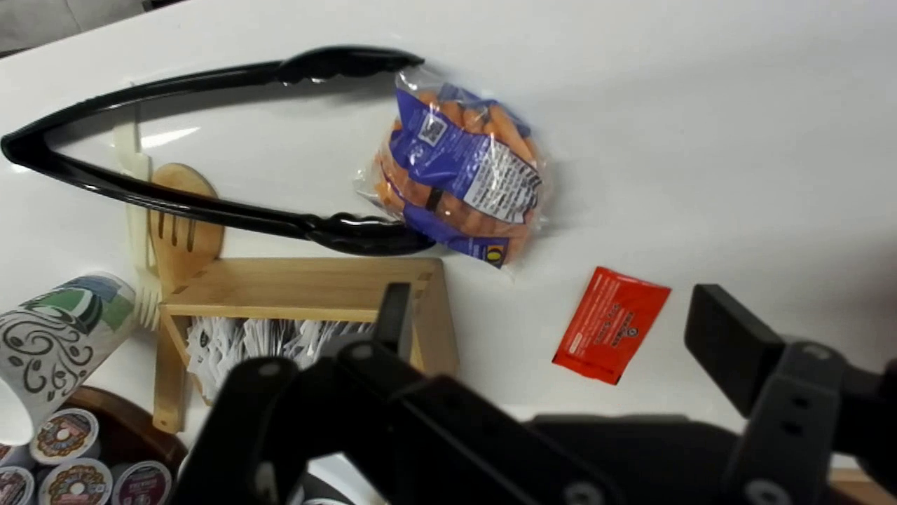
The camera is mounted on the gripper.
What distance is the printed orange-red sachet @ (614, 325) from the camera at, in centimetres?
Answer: 32.1 cm
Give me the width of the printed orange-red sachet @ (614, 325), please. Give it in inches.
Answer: 1.8 in
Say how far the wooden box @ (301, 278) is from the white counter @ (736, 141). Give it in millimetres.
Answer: 261 mm
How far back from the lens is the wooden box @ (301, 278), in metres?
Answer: 0.334 m
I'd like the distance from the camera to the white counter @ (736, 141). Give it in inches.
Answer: 10.0 in
